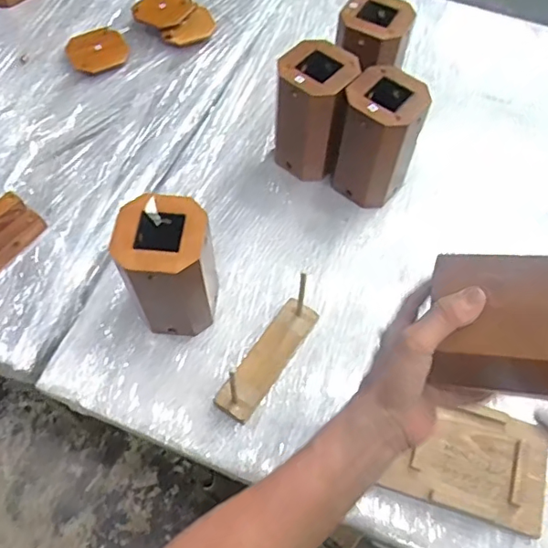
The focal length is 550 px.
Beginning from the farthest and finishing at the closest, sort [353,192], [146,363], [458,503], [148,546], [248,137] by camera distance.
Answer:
[148,546]
[248,137]
[353,192]
[146,363]
[458,503]

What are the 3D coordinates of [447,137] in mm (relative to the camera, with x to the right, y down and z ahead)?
(327, -258, 1034)

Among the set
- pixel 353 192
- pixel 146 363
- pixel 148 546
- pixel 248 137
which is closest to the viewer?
pixel 146 363

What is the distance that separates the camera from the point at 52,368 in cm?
69.5

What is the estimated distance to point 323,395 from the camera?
684 millimetres

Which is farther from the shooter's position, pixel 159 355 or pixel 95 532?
pixel 95 532

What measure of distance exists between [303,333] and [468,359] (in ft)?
1.111

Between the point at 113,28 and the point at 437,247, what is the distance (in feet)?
2.409

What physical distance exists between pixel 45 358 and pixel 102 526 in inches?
30.95

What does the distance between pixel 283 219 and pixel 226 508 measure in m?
0.524

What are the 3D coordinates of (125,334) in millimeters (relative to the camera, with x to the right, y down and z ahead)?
(-195, 80, 721)

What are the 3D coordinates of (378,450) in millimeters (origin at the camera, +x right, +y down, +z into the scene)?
(72, 122, 378)

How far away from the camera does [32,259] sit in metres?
0.750

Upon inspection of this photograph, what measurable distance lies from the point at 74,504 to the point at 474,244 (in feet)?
3.618

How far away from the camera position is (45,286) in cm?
73.6

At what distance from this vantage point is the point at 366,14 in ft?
2.735

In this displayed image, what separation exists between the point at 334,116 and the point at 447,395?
0.434m

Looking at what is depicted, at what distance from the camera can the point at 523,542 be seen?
61.4cm

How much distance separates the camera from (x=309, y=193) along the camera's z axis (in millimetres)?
852

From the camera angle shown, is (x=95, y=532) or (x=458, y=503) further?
(x=95, y=532)

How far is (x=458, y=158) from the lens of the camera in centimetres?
102.6

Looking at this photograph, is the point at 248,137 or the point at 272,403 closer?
the point at 272,403

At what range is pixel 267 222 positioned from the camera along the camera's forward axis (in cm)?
81.7
